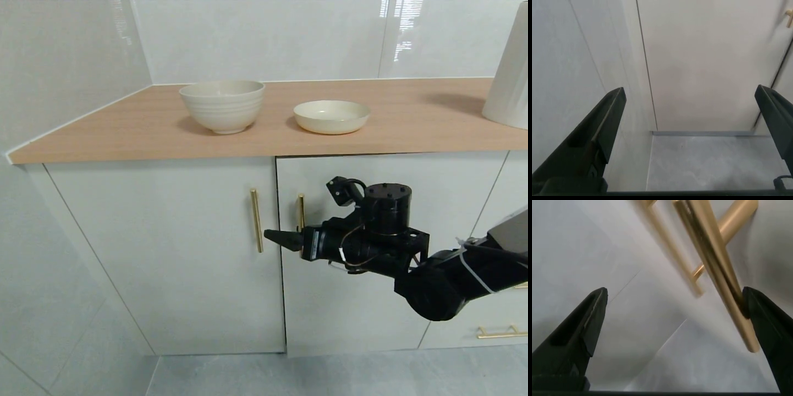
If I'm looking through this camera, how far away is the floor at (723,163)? ~0.756 m
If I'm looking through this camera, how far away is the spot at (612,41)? ~0.337 m
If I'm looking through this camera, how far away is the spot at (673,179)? ~0.729 m
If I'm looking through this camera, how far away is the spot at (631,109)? ~0.491 m
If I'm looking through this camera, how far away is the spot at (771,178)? ~0.690 m
